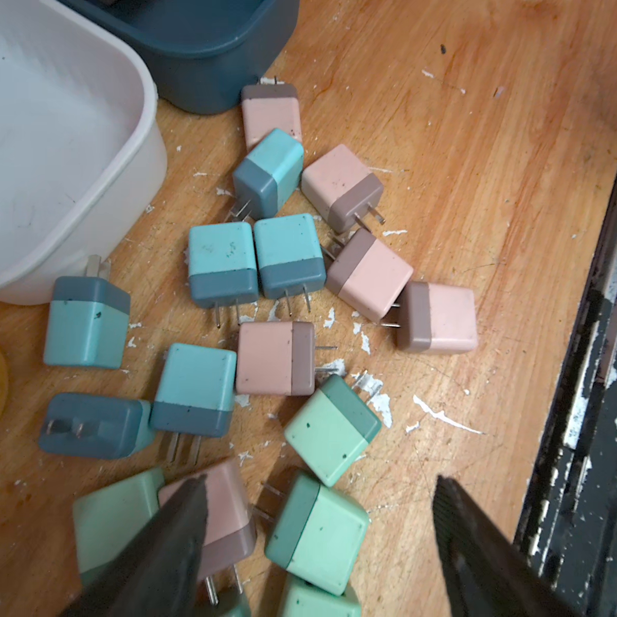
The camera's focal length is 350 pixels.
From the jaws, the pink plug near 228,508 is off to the left as seen in the photo.
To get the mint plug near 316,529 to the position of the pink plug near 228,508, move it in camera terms 5 cm to the left, 1 cm up and 0 cm back.
